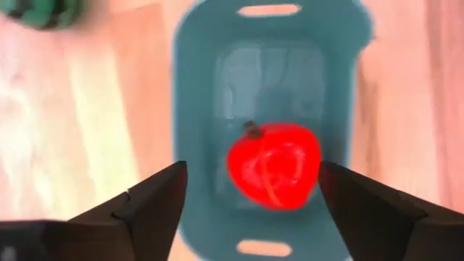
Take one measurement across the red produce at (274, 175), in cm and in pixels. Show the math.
Real span: about 5.1 cm
Edges: (274, 123), (274, 209)
Span in the image = 209 - 123 = 86 px
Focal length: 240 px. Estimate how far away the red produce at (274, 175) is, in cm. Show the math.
Distance from the camera = focal length * real span / span in the image = 240 * 5.1 / 86 = 14.2 cm
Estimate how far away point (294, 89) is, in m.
0.173
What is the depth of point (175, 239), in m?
0.205
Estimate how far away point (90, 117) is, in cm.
20.4
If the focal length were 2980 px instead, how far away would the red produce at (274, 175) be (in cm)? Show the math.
Distance from the camera = focal length * real span / span in the image = 2980 * 5.1 / 86 = 176.7 cm
